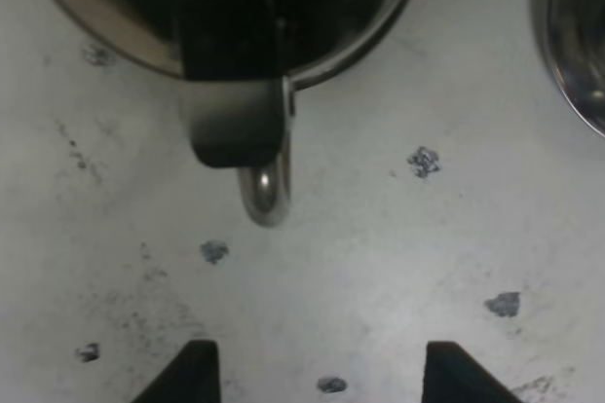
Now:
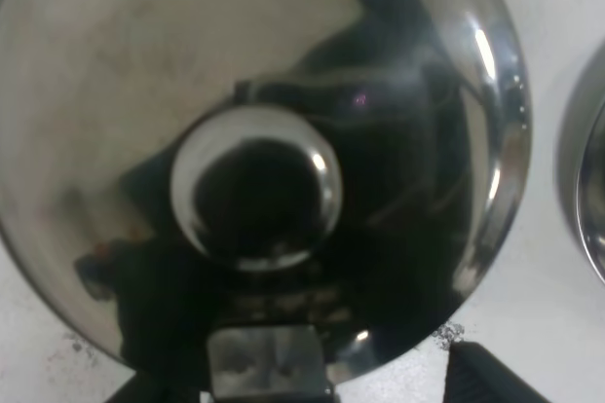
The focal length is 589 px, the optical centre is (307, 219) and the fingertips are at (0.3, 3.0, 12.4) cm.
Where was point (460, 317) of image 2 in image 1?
[433, 141]
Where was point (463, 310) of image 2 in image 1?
[433, 123]
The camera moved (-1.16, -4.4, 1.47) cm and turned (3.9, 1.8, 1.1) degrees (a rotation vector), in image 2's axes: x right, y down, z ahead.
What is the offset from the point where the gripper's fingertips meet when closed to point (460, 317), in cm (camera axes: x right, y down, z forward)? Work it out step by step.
Match in image 1: (433, 141)
Lens distortion: small
Corrected for the turn = (433, 141) rotated by (-3.9, -1.8, -1.1) degrees = (412, 180)
Shift in y = 180 − 317 = -137 px
Pixels from centre = 180 − 219 = -39 px
Depth = (focal length × move down − pixels from centre × move ahead) / shift = (589 × (-4.4) − (-39) × 1.47) / (-137) = (-2591.6 − (-57.33)) / (-137) = -2534.27 / (-137) = 18.5 cm
Right of the camera = (x − centre x) × depth / focal length = (460 − 307) × 18.5 / 589 = 4.8 cm
Down from the camera = (y − centre y) × depth / focal length = (317 − 219) × 18.5 / 589 = 3.1 cm
From the fingertips = (right, down, depth) − fingertips = (4.8, 3.1, 18.5) − (0.3, 3.0, 12.4) = (4.5, 0.1, 6.1) cm
Between the fingers? no
